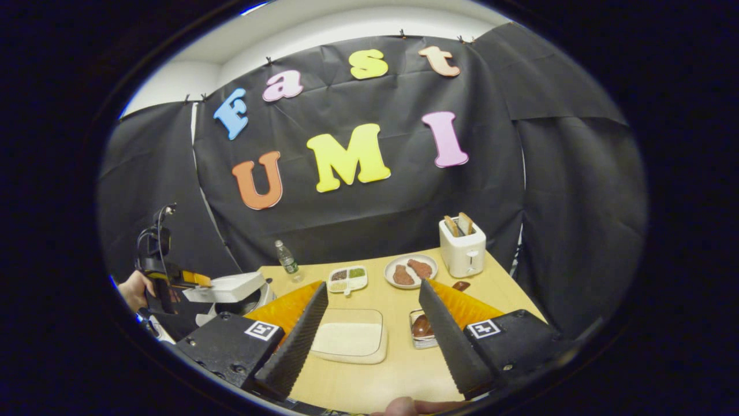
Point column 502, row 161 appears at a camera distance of 0.762 meters.
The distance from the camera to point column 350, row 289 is 0.636 meters.
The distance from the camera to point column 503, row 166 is 0.768 meters.
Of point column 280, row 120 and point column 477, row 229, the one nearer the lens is point column 477, row 229.
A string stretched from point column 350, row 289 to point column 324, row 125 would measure 0.825 meters.
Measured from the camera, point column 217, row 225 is 0.823 meters away.
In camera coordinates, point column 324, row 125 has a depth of 0.782 meters.
